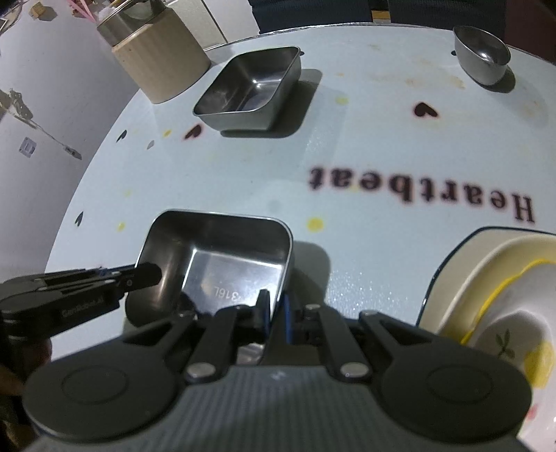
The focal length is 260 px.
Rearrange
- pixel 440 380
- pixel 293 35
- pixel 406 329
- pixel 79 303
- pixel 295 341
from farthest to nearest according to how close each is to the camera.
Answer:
pixel 293 35
pixel 79 303
pixel 295 341
pixel 406 329
pixel 440 380

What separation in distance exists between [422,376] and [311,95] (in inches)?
11.86

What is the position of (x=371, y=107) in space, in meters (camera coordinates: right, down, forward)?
(0.096, -0.137, 0.240)

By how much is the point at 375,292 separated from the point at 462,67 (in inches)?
12.41

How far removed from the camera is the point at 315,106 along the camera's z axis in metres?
0.264

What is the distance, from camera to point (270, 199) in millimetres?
234

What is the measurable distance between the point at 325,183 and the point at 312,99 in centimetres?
12.2

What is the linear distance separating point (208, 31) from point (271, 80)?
2.148 meters

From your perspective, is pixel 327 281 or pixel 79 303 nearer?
pixel 79 303

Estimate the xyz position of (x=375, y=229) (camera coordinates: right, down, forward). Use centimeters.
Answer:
(7.3, -0.6, 19.2)

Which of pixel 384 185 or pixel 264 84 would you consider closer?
pixel 384 185

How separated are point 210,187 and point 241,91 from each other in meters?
0.153

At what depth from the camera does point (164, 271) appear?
0.662 feet

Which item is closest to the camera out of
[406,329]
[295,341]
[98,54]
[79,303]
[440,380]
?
[440,380]

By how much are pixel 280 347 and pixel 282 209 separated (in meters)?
0.116

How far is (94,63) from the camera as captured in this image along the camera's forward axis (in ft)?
2.020

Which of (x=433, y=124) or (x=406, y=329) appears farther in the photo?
(x=433, y=124)

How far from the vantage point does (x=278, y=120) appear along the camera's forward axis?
10.69 inches

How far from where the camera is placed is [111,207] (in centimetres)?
32.5

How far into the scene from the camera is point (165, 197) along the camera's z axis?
0.931 feet

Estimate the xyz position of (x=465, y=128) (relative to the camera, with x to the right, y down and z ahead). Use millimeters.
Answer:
(186, -110, 196)

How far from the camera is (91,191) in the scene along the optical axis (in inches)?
14.64

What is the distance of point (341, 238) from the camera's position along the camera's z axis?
19.9cm
